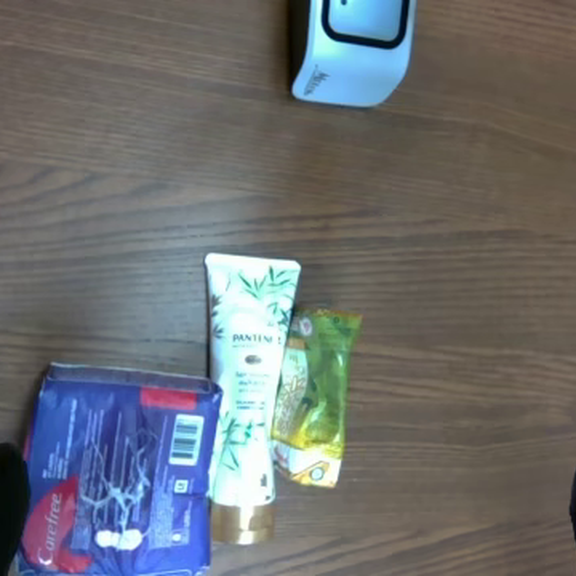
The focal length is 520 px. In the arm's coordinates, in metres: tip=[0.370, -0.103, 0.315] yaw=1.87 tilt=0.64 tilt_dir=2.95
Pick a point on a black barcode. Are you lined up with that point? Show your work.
Black barcode: at (188, 429)
Where the gripper would land if lowered vertically: (155, 376)
Gap right in the picture ≈ 0.022 m
Gap up in the picture ≈ -0.035 m
Picture right, in the arm's axes = (cos(yaw), sin(yaw)) = (cos(1.87), sin(1.87)) = (-0.295, 0.956)
Picture up, in the arm's axes = (-sin(yaw), cos(yaw)) = (-0.956, -0.295)
Move = gap right * picture right + gap up * picture up = 0.022 * (-0.295, 0.956) + (-0.035) * (-0.956, -0.295) = (0.027, 0.031) m
New position = tip + move = (0.370, -0.103) + (0.027, 0.031) = (0.397, -0.072) m
Length of the move = sqrt(0.027^2 + 0.031^2) = 0.041 m
Lined up (within 0.02 m)? 0.041 >= 0.02, so no
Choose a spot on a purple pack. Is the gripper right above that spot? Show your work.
Purple pack: at (120, 440)
Where the gripper would land if lowered vertically: (155, 376)
Gap right in the picture ≈ -0.022 m
Gap up in the picture ≈ -0.039 m
Picture right, in the arm's axes = (cos(yaw), sin(yaw)) = (cos(1.87), sin(1.87)) = (-0.295, 0.956)
Picture up, in the arm's axes = (-sin(yaw), cos(yaw)) = (-0.956, -0.295)
Move = gap right * picture right + gap up * picture up = -0.022 * (-0.295, 0.956) + (-0.039) * (-0.956, -0.295) = (0.044, -0.010) m
New position = tip + move = (0.370, -0.103) + (0.044, -0.010) = (0.414, -0.113) m
Length of the move = sqrt(0.044^2 + (-0.010)^2) = 0.045 m
Lined up (within 0.02 m)? 0.045 >= 0.02, so no
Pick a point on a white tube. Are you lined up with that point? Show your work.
White tube: at (252, 282)
Where the gripper would land if lowered vertically: (155, 376)
Gap right in the picture ≈ 0.074 m
Gap up in the picture ≈ 0.071 m
Picture right, in the arm's axes = (cos(yaw), sin(yaw)) = (cos(1.87), sin(1.87)) = (-0.295, 0.956)
Picture up, in the arm's axes = (-sin(yaw), cos(yaw)) = (-0.956, -0.295)
Move = gap right * picture right + gap up * picture up = 0.074 * (-0.295, 0.956) + 0.071 * (-0.956, -0.295) = (-0.090, 0.050) m
New position = tip + move = (0.370, -0.103) + (-0.090, 0.050) = (0.280, -0.053) m
Length of the move = sqrt((-0.090)^2 + 0.050^2) = 0.103 m
Lined up (within 0.02 m)? 0.103 >= 0.02, so no
